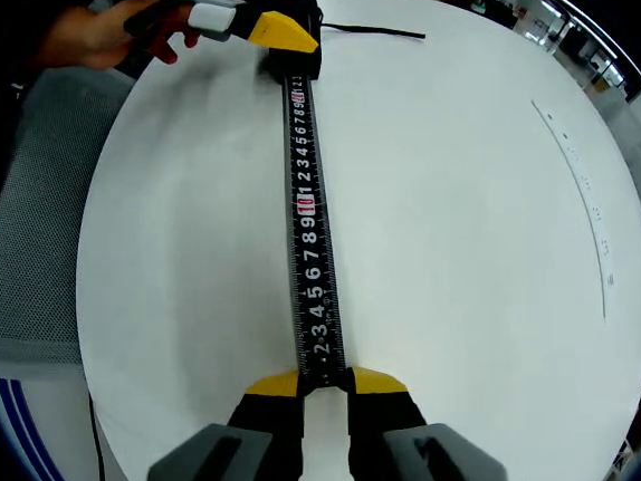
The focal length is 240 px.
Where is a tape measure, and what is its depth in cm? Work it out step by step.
Location: (314, 287)
Endpoints: (289, 236), (330, 232)
Apparent span = √((330 - 289)² + (236 - 232)²) = 41 px
Actual span ≈ 2.2 cm
Depth = focal length · actual span / apparent span = 240 · 2.2 / 41 = 12.9 cm
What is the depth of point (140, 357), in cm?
12.5
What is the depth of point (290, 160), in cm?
13.3
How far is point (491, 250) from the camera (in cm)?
13.3
